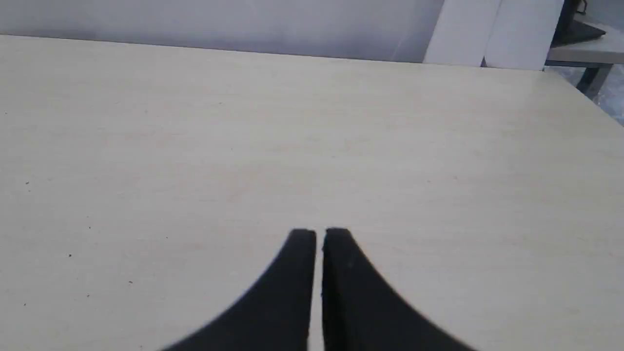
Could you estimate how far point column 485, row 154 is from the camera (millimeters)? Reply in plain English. 502mm, roughly.
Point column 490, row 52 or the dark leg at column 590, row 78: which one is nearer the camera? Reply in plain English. Point column 490, row 52 is closer to the camera.
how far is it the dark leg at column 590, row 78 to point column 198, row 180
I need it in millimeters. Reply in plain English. The distance is about 902mm.
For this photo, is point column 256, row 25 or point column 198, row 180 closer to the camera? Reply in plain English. It's point column 198, row 180.
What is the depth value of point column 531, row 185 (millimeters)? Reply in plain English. About 461mm from the camera.
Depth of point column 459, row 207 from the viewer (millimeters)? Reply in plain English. The camera is 415mm from point column 459, row 207.
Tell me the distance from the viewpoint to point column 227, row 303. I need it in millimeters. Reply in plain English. That's 298mm.
